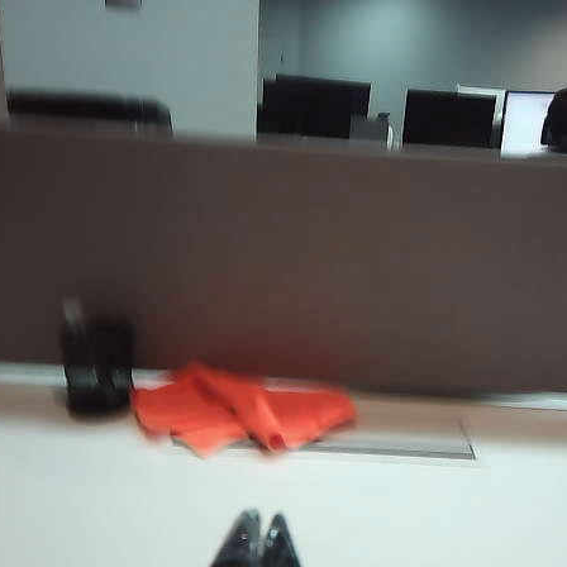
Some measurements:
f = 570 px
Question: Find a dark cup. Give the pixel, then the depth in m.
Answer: (x=96, y=366), 0.737 metres

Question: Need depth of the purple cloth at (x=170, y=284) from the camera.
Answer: There isn't a purple cloth in this view.

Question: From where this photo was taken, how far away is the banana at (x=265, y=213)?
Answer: I don't see any banana in this image.

